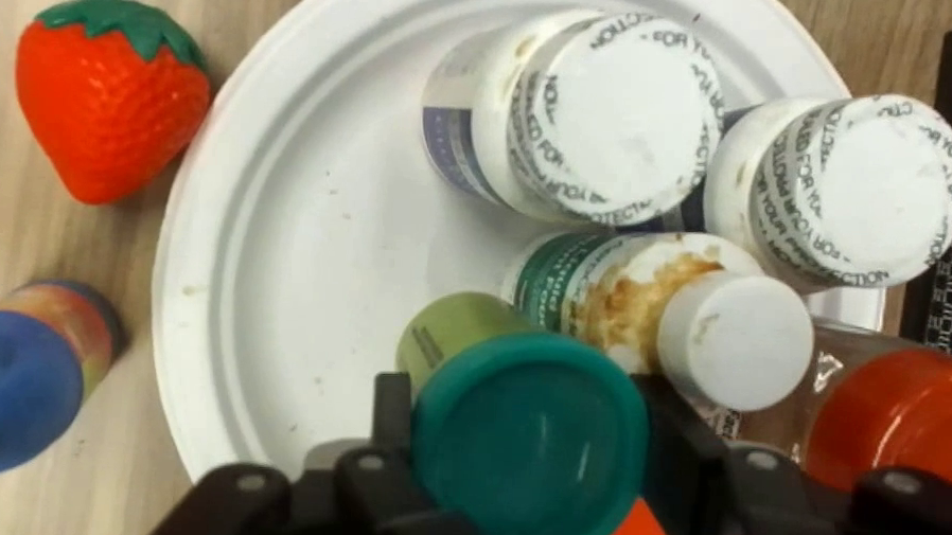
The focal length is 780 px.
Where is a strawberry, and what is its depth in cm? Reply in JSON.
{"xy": [112, 99], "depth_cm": 17.5}
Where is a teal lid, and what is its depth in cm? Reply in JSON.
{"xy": [529, 458], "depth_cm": 15.9}
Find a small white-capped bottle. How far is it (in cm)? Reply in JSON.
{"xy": [733, 341], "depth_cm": 14.8}
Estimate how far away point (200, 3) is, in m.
0.213
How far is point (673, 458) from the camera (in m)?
0.142
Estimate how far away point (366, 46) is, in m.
0.204
